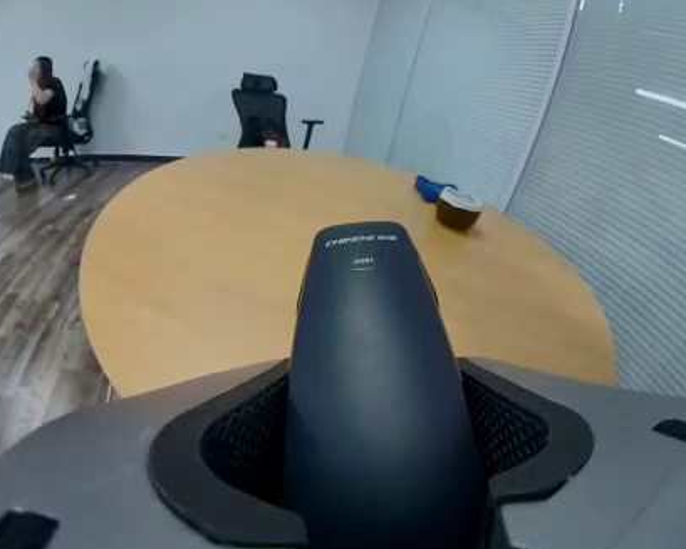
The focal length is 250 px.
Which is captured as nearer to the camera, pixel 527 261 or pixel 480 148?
pixel 527 261

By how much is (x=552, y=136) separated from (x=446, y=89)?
2.296ft

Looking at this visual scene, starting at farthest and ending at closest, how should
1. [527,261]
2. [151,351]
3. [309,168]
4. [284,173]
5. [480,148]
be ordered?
[480,148]
[309,168]
[284,173]
[527,261]
[151,351]

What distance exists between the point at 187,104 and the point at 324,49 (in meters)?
1.53

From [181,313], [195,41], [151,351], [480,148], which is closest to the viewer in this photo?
[151,351]

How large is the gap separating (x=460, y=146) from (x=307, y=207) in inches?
38.09

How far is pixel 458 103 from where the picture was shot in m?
0.98

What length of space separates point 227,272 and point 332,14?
293.0cm

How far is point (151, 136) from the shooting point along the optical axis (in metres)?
2.14

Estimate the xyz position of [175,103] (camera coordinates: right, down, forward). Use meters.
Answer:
(-1.772, -1.674, 1.992)

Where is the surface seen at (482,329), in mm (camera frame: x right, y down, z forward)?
(159, 68, 268)

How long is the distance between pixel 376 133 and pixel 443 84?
2.726 feet

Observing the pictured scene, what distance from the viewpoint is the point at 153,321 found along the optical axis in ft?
0.64

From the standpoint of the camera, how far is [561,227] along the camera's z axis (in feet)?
2.10

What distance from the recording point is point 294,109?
2289 millimetres

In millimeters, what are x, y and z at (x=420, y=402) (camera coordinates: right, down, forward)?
(24, 41, 75)

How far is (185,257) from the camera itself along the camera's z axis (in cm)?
27.0

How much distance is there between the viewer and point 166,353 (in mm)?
177

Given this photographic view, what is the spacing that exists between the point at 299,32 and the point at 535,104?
2414mm

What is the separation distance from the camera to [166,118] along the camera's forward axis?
2.07 meters

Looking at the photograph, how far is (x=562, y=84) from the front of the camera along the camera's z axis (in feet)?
1.68

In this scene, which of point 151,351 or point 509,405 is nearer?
point 509,405

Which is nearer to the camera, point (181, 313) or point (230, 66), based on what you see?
point (181, 313)
